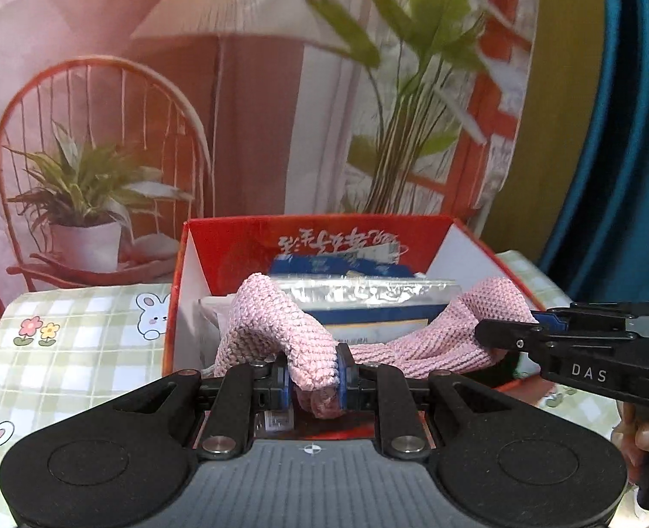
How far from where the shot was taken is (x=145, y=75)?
0.300 meters

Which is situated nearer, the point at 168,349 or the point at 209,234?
the point at 168,349

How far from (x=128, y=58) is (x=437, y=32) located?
414mm

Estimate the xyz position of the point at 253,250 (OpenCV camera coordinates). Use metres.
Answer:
(-0.069, -0.013, 0.310)

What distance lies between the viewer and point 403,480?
0.048m

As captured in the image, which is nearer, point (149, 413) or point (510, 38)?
point (149, 413)

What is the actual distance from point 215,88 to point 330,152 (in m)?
0.187

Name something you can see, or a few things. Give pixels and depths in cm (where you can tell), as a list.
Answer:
- pink knitted cloth [275, 326]
- open red strawberry box [181, 283]: 21.5 cm
- printed backdrop [233, 111]: 36.4 cm
- blue curtain [620, 154]

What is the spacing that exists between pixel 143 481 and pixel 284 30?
42.6cm

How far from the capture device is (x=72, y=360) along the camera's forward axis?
0.261 m

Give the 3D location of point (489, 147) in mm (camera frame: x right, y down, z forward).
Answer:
(280, -199, 471)

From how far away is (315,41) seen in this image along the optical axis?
1.100ft

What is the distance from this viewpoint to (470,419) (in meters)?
0.065

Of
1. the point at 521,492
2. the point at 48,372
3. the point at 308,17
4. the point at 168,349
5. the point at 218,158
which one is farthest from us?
the point at 218,158

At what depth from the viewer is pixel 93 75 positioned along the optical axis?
275 millimetres

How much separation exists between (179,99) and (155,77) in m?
0.046

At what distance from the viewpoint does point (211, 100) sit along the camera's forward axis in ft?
1.137

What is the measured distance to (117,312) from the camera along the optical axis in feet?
1.097
